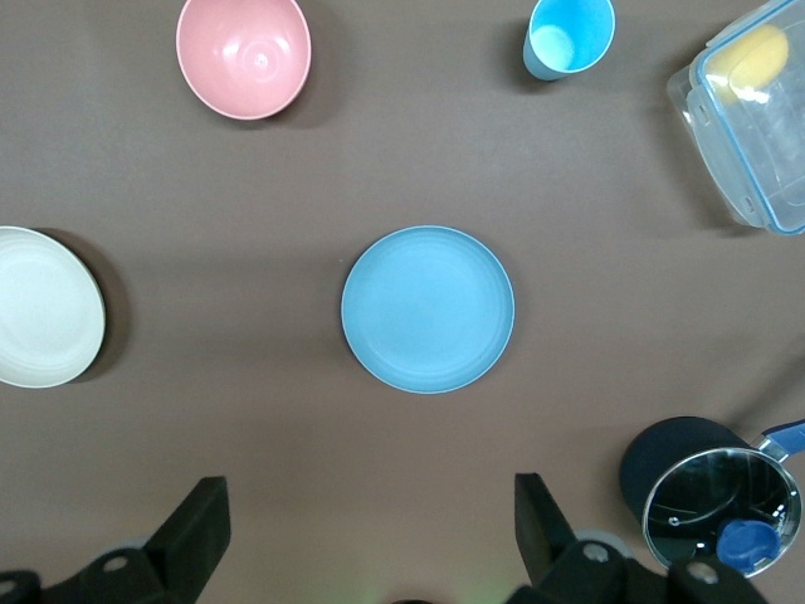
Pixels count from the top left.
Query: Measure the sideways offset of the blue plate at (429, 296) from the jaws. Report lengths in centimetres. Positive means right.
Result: +4.3
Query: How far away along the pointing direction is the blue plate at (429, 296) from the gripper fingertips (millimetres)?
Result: 414
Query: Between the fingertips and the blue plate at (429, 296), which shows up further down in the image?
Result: the fingertips
